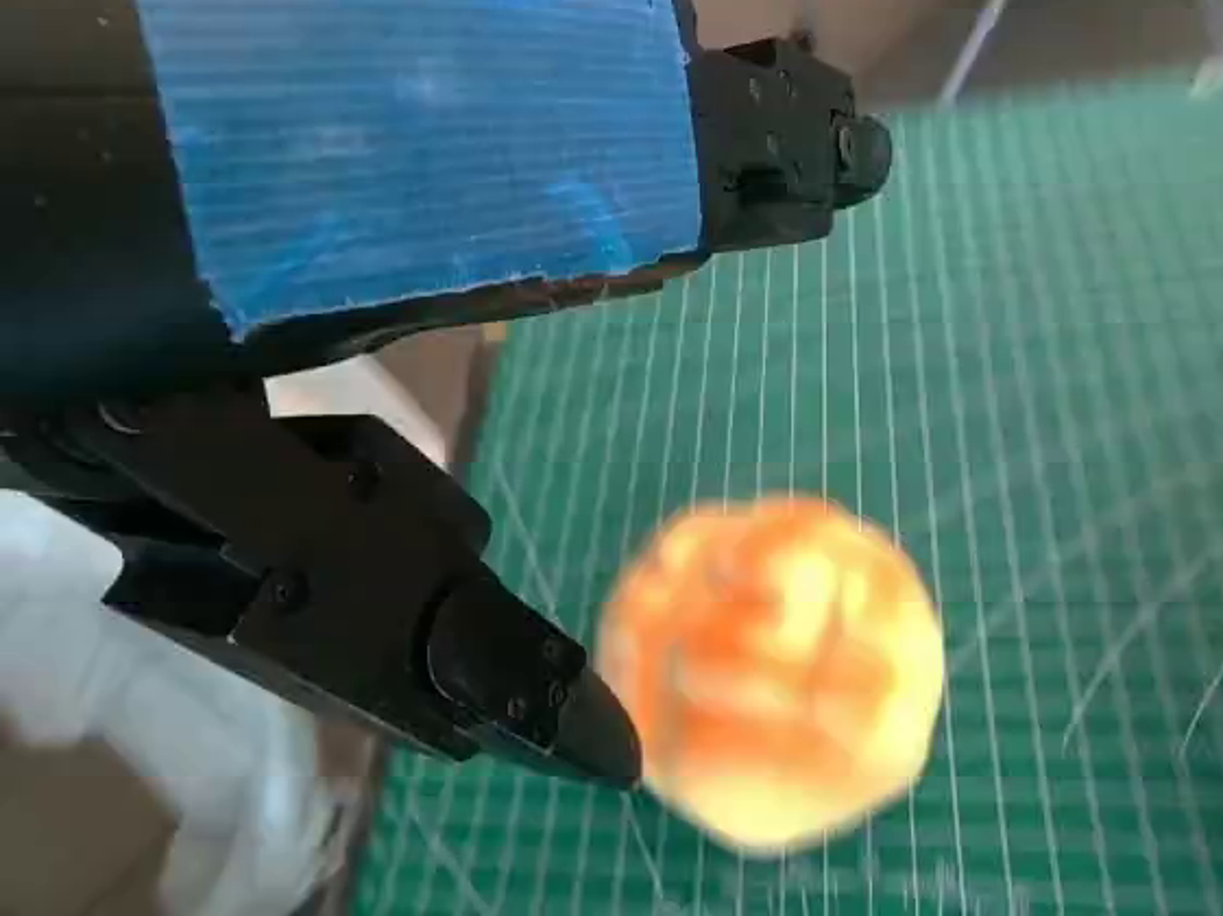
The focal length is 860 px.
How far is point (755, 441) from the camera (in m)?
0.262
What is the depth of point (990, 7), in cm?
84.4
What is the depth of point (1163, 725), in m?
0.191
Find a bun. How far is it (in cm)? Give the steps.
Pixel: (772, 644)
Opposite edges: (710, 506), (845, 826)
Apparent span = sqrt((845 - 710)^2 + (826 - 506)^2) = 347 px
Actual span ≈ 7.6 cm
Distance = focal length * actual span / apparent span = 860 * 7.6 / 347 = 18.8 cm
